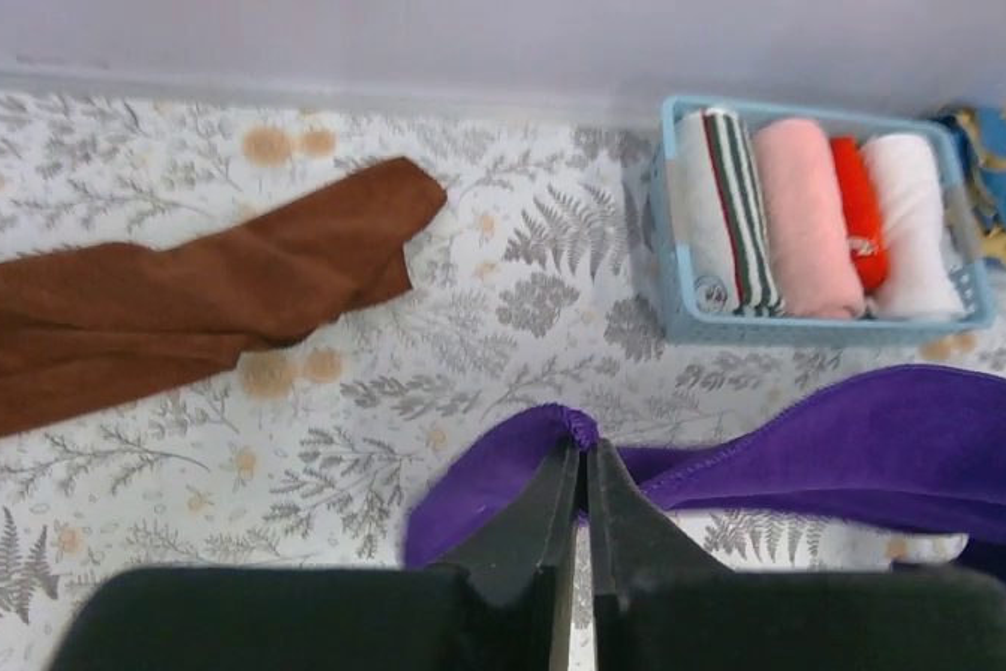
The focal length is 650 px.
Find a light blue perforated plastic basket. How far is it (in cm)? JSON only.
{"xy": [695, 325], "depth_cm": 52.4}
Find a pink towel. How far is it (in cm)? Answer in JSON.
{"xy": [813, 270], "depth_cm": 54.3}
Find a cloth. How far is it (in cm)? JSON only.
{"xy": [915, 295], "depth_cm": 57.6}
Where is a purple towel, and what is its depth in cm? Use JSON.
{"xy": [933, 450], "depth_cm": 29.3}
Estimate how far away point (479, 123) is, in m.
0.598
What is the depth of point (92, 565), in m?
0.427
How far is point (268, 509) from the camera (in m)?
0.463
